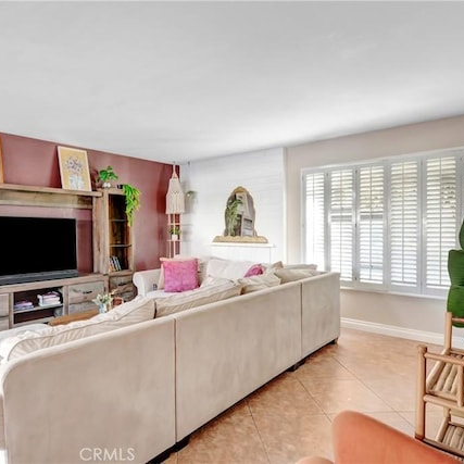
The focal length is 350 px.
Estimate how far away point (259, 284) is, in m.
2.790
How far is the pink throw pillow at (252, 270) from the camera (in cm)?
399.2
